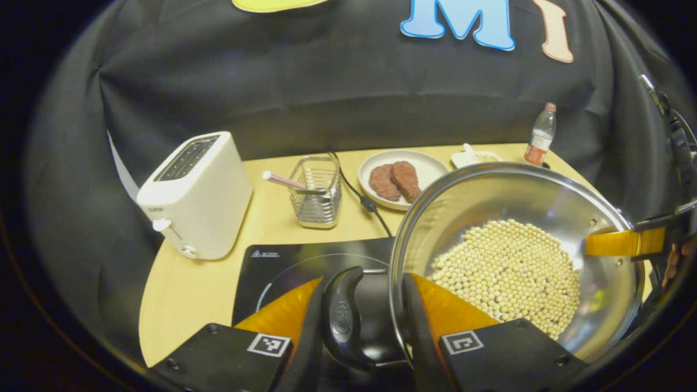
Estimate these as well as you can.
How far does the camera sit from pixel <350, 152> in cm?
It's roughly 66.1 centimetres from the lens.
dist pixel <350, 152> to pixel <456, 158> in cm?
About 31.2 centimetres.
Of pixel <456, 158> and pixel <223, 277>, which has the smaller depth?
Pixel <223, 277>.
